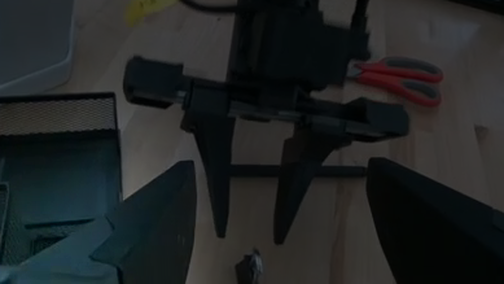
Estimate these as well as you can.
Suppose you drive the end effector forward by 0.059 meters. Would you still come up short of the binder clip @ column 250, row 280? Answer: yes
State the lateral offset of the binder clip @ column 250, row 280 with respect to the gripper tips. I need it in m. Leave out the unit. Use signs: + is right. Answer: -0.004
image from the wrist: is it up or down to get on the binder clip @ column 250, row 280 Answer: down
